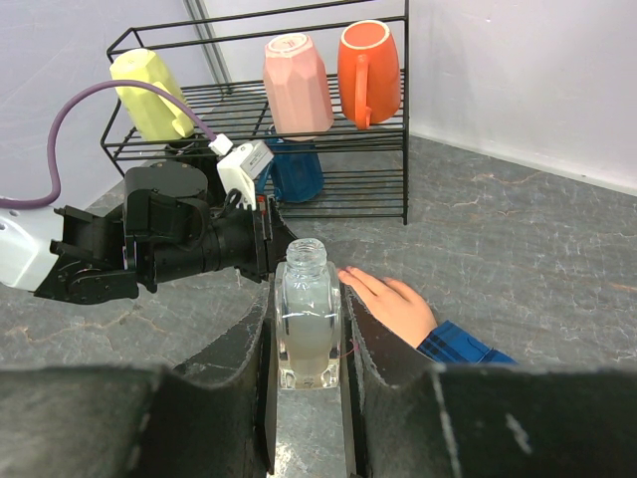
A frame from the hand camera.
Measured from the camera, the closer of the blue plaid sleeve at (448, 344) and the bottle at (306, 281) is the bottle.
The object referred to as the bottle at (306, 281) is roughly 0.051 m long.
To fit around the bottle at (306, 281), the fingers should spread 0.020 m.
